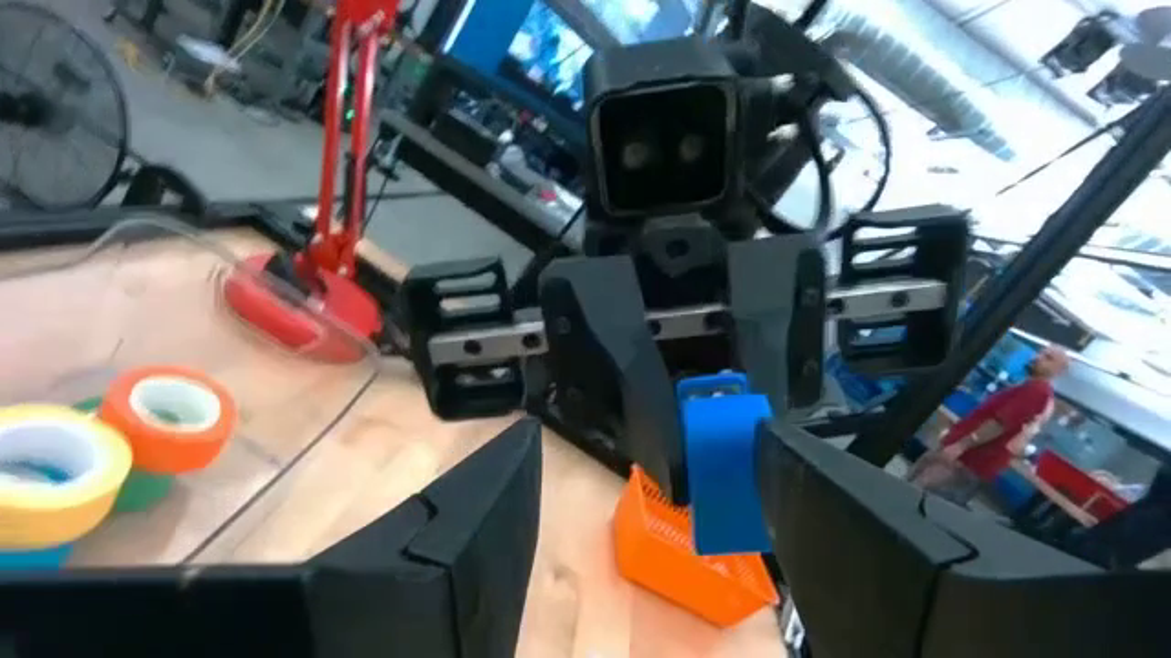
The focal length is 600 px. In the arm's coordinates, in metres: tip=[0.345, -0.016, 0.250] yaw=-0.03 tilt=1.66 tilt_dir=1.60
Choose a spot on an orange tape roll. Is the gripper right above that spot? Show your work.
Orange tape roll: at (169, 404)
Where the gripper would land: below the image
Gap right in the image ≈ -0.159 m
Gap up in the image ≈ 0.199 m
Image right, in the arm's axes = (cos(yaw), sin(yaw)) = (cos(-0.03), sin(-0.03)) = (1.000, -0.030)
Image up, in the arm's axes = (-sin(yaw), cos(yaw)) = (0.030, 1.000)
Move = gap right × image right + gap up × image up = -0.159 × (1.000, -0.030) + 0.199 × (0.030, 1.000) = (-0.153, 0.204) m
Target = tip + move = (0.345, -0.016) + (-0.153, 0.204) = (0.192, 0.188) m
Length of the move = √((-0.153)² + 0.204²) = 0.255 m
Lined up (within 0.02 m)? 0.255 ≥ 0.02, so no
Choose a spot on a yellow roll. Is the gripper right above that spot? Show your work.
Yellow roll: at (59, 439)
Where the gripper would land: below the image
Gap right in the image ≈ -0.169 m
Gap up in the image ≈ 0.142 m
Image right, in the arm's axes = (cos(yaw), sin(yaw)) = (cos(-0.03), sin(-0.03)) = (1.000, -0.030)
Image up, in the arm's axes = (-sin(yaw), cos(yaw)) = (0.030, 1.000)
Move = gap right × image right + gap up × image up = -0.169 × (1.000, -0.030) + 0.142 × (0.030, 1.000) = (-0.165, 0.147) m
Target = tip + move = (0.345, -0.016) + (-0.165, 0.147) = (0.180, 0.131) m
Length of the move = √((-0.165)² + 0.147²) = 0.221 m
Lined up (within 0.02 m)? 0.221 ≥ 0.02, so no
